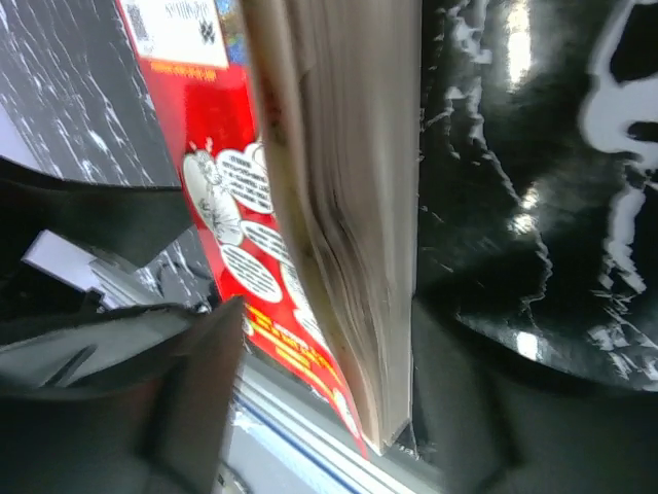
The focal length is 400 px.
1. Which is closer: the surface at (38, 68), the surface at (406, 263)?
The surface at (406, 263).
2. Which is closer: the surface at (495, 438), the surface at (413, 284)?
The surface at (495, 438).
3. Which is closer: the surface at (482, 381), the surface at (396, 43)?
The surface at (482, 381).
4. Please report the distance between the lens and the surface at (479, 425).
Around 0.080 m.
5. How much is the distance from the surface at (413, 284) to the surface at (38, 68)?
Around 0.365 m.
